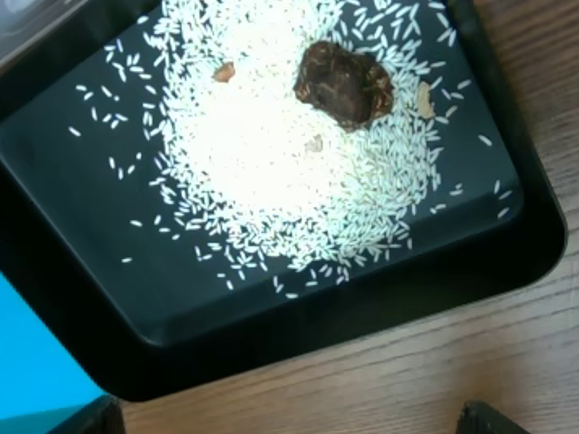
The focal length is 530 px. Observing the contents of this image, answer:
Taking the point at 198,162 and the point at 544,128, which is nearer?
the point at 544,128

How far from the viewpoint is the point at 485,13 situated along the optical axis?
21.5 cm

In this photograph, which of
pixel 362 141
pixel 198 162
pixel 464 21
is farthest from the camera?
pixel 198 162

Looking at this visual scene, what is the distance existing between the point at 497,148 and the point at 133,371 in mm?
246

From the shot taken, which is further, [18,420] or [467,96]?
[18,420]

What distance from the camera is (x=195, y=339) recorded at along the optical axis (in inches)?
12.90

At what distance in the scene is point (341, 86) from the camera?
0.719ft

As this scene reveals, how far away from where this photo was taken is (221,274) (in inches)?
11.94

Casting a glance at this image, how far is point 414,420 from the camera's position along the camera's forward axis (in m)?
0.322

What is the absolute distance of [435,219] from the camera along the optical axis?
0.845ft

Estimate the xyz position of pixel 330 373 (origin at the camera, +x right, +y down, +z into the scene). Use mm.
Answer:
(25, 97, 321)

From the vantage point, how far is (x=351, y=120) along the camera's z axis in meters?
0.227

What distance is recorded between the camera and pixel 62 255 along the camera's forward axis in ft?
1.043

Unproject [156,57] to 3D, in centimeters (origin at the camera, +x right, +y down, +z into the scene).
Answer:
(-6.3, -7.6, 25.2)

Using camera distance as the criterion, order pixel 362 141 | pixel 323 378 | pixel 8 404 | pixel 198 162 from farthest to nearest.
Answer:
pixel 8 404, pixel 323 378, pixel 198 162, pixel 362 141

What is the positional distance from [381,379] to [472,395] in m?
0.053

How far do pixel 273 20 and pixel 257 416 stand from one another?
0.838 feet

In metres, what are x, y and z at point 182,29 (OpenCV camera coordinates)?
(-0.049, -0.086, 0.243)

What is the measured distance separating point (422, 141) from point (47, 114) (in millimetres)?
194

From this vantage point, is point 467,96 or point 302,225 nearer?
point 467,96

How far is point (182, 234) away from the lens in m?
0.296

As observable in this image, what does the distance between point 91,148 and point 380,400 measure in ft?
0.738

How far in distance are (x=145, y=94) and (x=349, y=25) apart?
0.347ft
